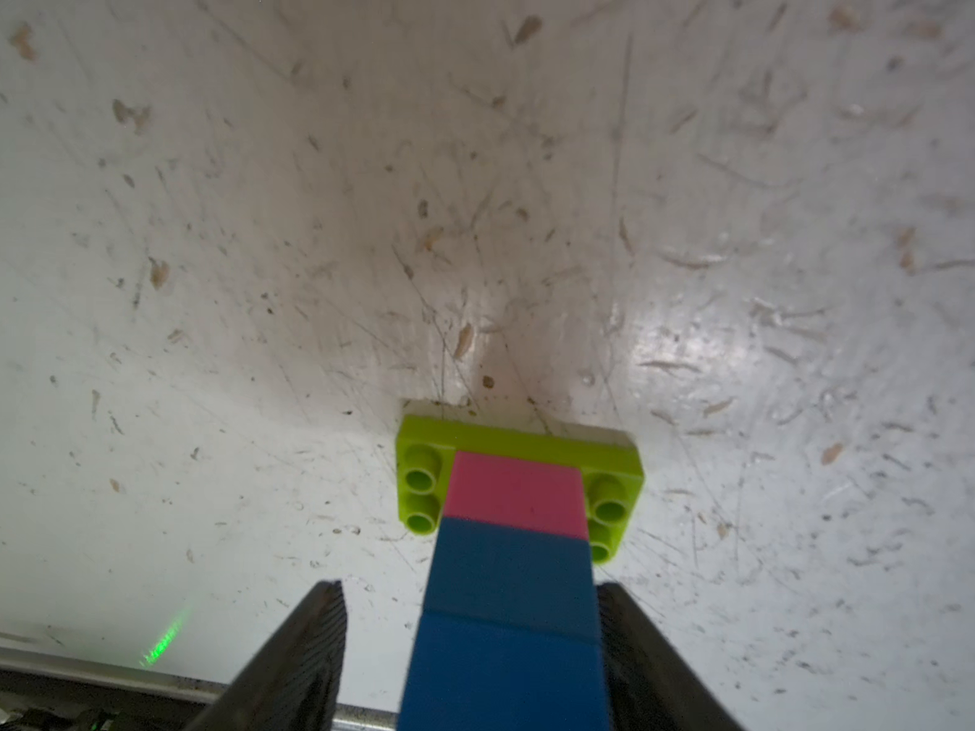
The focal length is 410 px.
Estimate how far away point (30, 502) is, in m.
0.163
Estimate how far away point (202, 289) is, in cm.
10.2
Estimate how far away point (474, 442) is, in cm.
10.6
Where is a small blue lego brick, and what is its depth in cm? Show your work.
Location: (501, 683)
Edges: (408, 677), (604, 677)
Span in pixels = 604 - 408 = 196 px
Actual span ≈ 3.2 cm
Depth = focal length * actual span / span in pixels = 410 * 3.2 / 196 = 6.7 cm
